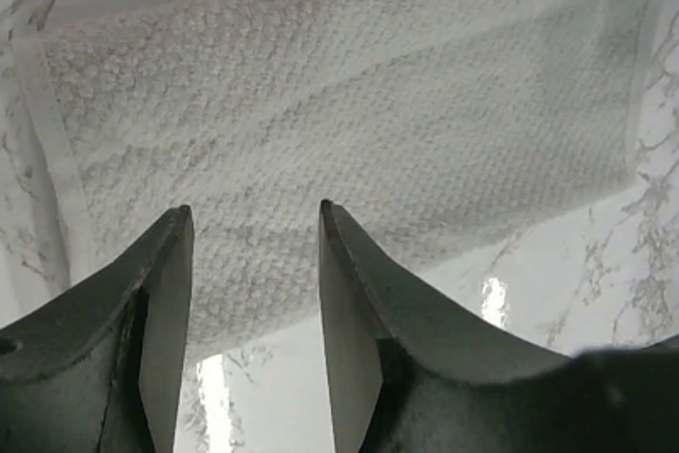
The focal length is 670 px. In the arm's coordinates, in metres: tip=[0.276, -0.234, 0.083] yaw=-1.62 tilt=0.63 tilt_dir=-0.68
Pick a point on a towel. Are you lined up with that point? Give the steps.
Towel: at (447, 94)
Where the gripper would land if lowered straight down: (180, 139)
Gap right in the image ≈ 0.100 m
Gap up in the image ≈ -0.001 m
Image right, in the arm's axes = (cos(yaw), sin(yaw)) = (cos(-1.62), sin(-1.62)) = (-0.049, -0.999)
Image up, in the arm's axes = (-sin(yaw), cos(yaw)) = (0.999, -0.049)
Move = gap right × image right + gap up × image up = 0.100 × (-0.049, -0.999) + (-0.001) × (0.999, -0.049) = (-0.006, -0.100) m
New position = tip + move = (0.276, -0.234) + (-0.006, -0.100) = (0.270, -0.334) m
Length of the move = √((-0.006)² + (-0.100)²) = 0.100 m
Lined up (within 0.02 m)? 0.100 ≥ 0.02, so no
